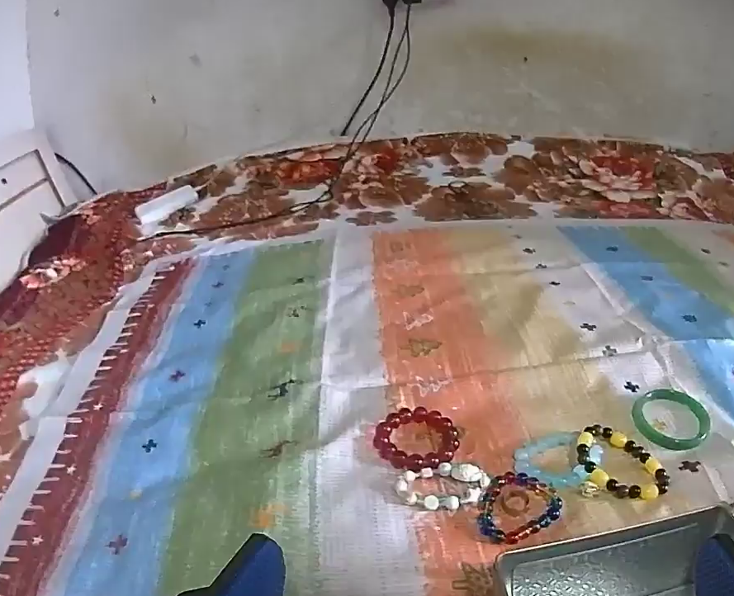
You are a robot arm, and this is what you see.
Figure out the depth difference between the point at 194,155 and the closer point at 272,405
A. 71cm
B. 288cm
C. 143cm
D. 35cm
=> A. 71cm
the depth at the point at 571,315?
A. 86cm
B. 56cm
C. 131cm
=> B. 56cm
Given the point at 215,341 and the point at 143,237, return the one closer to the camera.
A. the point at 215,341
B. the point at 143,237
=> A. the point at 215,341
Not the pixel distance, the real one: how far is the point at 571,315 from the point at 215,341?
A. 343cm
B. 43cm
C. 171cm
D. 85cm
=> B. 43cm
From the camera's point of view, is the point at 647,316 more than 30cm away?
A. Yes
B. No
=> A. Yes
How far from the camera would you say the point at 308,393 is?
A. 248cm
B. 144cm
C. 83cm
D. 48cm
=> D. 48cm
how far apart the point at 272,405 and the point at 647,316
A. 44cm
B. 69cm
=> A. 44cm
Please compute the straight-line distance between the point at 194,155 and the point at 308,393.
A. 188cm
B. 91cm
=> B. 91cm
